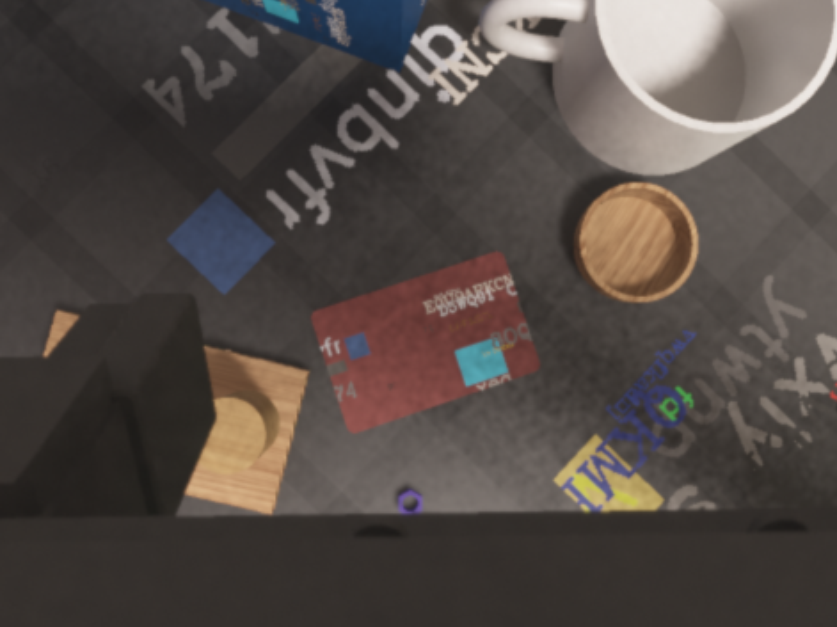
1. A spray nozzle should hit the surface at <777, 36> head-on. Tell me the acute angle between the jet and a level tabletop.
0 degrees
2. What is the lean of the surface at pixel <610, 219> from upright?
90 degrees
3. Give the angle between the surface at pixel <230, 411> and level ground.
0 degrees
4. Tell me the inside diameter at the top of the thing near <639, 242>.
45 millimetres
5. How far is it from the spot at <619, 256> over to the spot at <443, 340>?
84 millimetres
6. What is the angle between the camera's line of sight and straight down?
2 degrees
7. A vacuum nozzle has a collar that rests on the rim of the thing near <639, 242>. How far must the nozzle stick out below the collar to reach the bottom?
16 millimetres
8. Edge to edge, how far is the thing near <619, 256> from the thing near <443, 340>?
28 millimetres
